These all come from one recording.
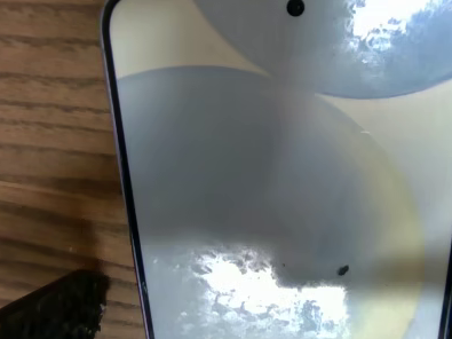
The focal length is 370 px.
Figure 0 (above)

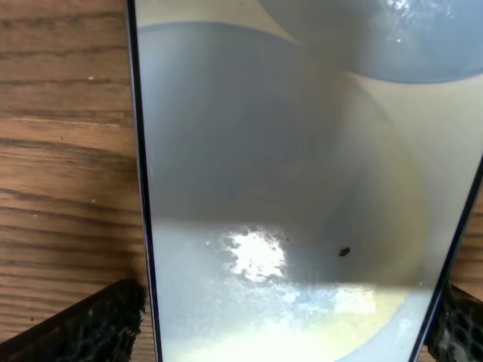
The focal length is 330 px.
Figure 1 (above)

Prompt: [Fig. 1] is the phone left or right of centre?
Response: Right

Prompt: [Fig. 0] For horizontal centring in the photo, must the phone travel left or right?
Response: Left

